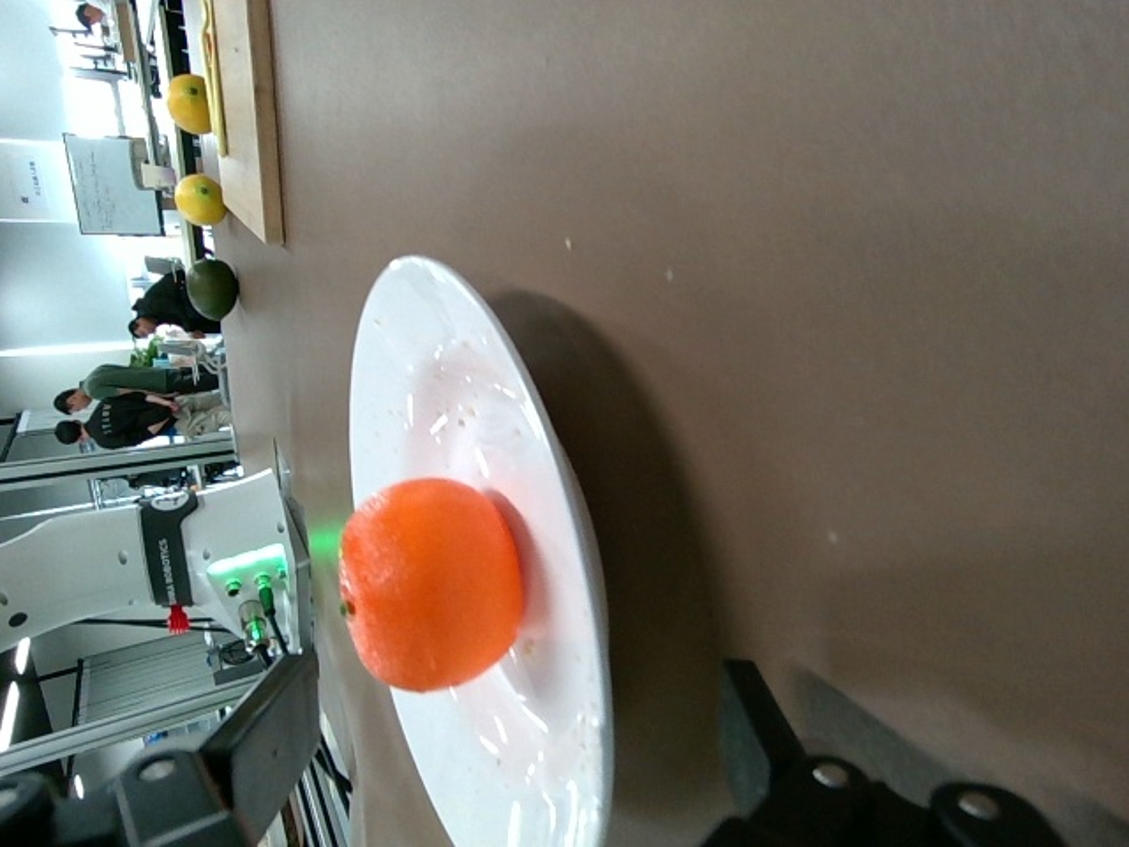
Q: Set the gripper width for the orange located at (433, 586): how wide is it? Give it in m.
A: ~0.062m
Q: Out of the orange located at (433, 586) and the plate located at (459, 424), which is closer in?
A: The orange
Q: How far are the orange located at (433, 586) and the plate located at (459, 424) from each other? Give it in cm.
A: ~7.6cm
